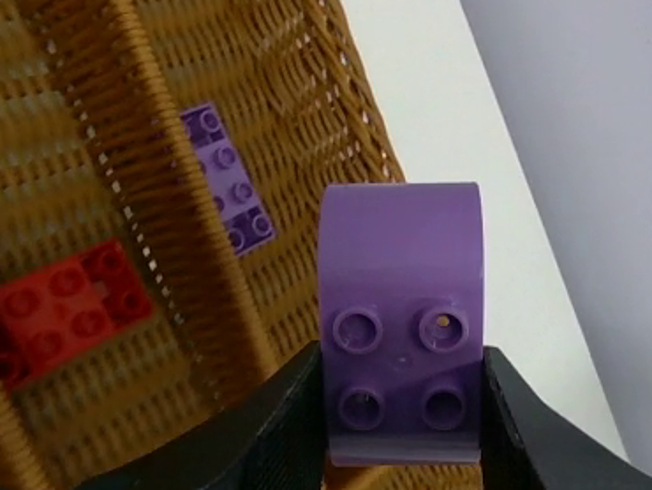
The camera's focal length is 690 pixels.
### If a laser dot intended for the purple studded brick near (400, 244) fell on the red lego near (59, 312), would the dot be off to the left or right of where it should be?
left

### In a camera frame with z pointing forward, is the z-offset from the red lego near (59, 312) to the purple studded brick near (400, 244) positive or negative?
negative

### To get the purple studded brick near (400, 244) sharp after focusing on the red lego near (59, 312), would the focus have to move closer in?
yes

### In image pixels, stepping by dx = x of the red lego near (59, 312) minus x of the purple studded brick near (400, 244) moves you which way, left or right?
left

